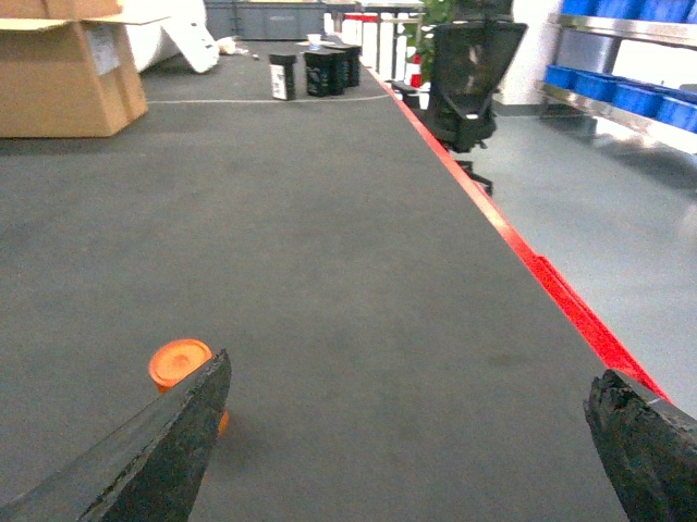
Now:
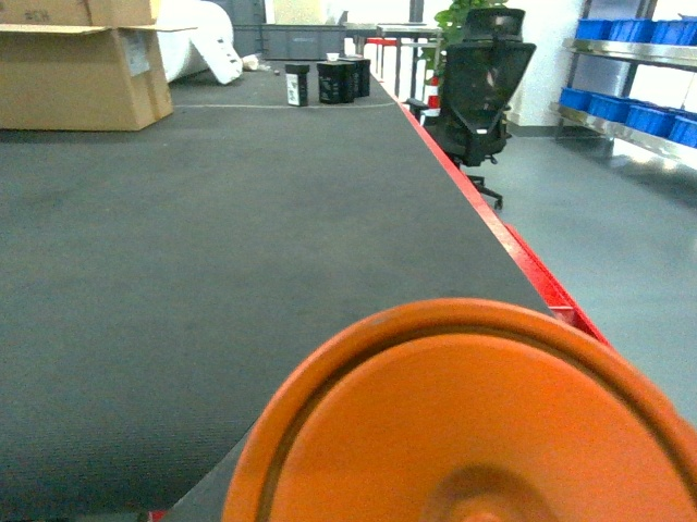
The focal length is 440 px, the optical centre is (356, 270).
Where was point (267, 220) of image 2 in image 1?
[272, 258]
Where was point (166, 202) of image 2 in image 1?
[152, 236]
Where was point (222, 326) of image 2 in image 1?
[241, 424]
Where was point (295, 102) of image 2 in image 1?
[282, 96]
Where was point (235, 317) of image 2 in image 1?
[255, 407]
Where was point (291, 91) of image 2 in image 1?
[276, 84]
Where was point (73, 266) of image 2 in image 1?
[49, 337]
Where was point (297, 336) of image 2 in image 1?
[334, 434]
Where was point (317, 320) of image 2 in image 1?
[353, 407]
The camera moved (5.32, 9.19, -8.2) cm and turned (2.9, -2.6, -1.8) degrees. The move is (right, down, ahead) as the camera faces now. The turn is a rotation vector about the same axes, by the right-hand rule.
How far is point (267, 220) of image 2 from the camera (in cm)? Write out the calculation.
Match in image 1: (272, 258)
Lens distortion: small
Corrected for the turn = (272, 258) rotated by (-2.9, 2.6, 1.8) degrees = (293, 278)
Parallax in y = 278 − 220 = 58 px
Pixels from centre = 278 − 270 = 8 px
Depth = (focal length × move down − pixels from centre × move ahead) ÷ parallax = (440 × 9.19 − 8 × (-8.2)) ÷ 58 = (4043.6 − (-65.6)) ÷ 58 = 4109.2 ÷ 58 = 70.8 cm
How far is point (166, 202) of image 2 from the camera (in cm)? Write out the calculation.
Match in image 1: (152, 236)
Lens distortion: small
Corrected for the turn = (152, 236) rotated by (-2.9, 2.6, 1.8) degrees = (177, 253)
Parallax in y = 253 − 202 = 51 px
Pixels from centre = 253 − 270 = -17 px
Depth = (focal length × move down − pixels from centre × move ahead) ÷ parallax = (440 × 9.19 − (-17) × (-8.2)) ÷ 51 = (4043.6 − 139.4) ÷ 51 = 3904.2 ÷ 51 = 76.6 cm
